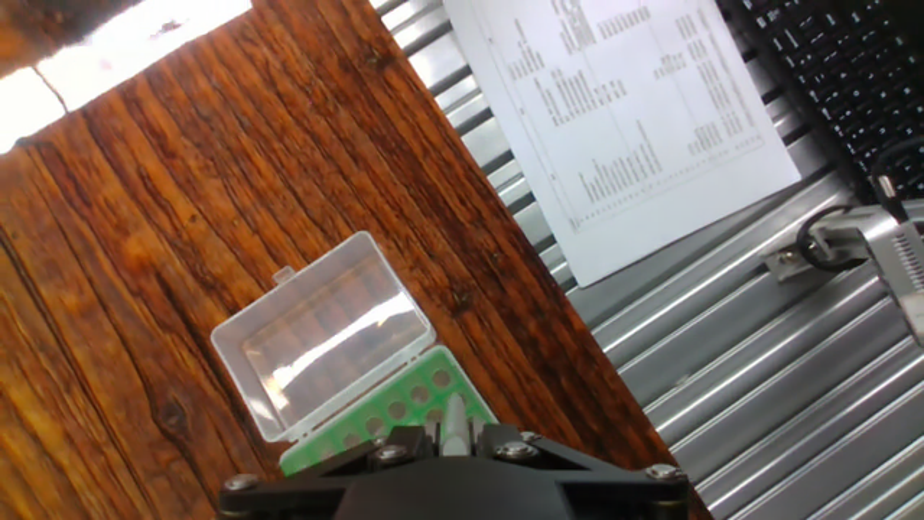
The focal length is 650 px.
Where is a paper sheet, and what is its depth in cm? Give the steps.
Pixel: (614, 80)
Edge pixels: (511, 145), (729, 36)
Span in pixels = √((729 − 511)² + (145 − 36)²) = 244 px
Actual span ≈ 21.0 cm
Distance from the camera = focal length × actual span ÷ span in pixels = 650 × 21.0 ÷ 244 = 55.9 cm
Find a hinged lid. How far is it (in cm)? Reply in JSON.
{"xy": [319, 340], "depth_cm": 51.5}
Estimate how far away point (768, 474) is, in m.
0.554
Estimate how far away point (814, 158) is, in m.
0.564
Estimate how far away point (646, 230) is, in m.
0.550
